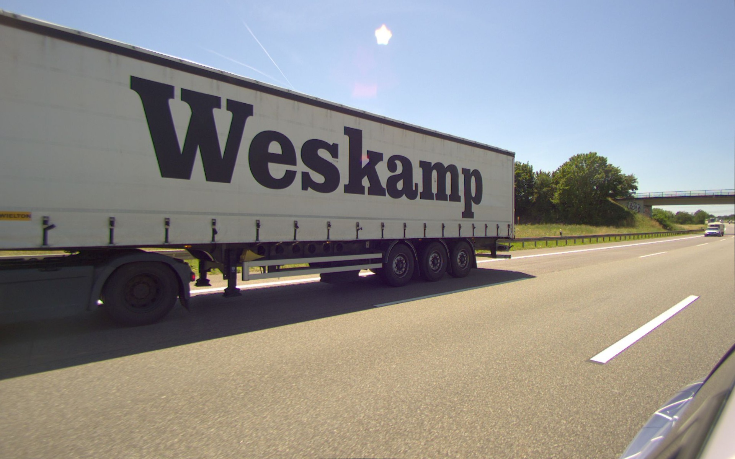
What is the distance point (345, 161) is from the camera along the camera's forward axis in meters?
8.29

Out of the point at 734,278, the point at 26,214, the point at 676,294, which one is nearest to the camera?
the point at 26,214

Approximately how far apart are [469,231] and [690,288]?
531cm

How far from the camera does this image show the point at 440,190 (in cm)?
1048

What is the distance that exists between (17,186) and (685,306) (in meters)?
10.7

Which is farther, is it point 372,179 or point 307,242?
point 372,179

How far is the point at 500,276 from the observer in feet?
37.1

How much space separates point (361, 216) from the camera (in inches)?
334

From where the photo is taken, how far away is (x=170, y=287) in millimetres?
6237

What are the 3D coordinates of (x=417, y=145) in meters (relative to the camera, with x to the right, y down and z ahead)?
(1.44, -1.99, 9.88)

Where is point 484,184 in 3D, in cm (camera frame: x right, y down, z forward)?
(383, -122, 1196)

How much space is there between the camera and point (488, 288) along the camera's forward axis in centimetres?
901

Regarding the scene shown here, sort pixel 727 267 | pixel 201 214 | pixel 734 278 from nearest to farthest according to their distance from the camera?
pixel 201 214 → pixel 734 278 → pixel 727 267

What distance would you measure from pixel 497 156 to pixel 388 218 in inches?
216

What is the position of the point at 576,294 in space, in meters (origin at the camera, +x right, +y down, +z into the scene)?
(4.66, 1.45, 8.29)

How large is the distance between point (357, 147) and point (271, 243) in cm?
282

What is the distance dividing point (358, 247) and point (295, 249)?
1569mm

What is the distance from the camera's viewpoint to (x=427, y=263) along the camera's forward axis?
410 inches

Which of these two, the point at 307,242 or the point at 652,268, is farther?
the point at 652,268

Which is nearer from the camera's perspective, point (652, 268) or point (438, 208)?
point (438, 208)

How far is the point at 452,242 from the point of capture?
11.8 m

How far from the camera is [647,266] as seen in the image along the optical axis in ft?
46.3

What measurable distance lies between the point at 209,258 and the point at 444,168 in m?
6.67
